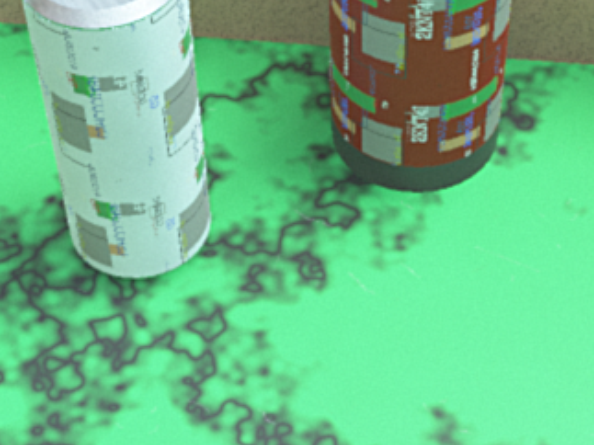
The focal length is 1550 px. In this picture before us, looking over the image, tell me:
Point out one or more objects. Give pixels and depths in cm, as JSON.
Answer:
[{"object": "can", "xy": [120, 92], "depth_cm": 49.8}]

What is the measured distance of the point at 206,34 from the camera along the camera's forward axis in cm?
65.8

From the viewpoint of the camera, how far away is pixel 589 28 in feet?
2.059

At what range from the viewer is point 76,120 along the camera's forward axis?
0.511 meters

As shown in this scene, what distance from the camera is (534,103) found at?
24.77 inches

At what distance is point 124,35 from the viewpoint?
0.480 meters
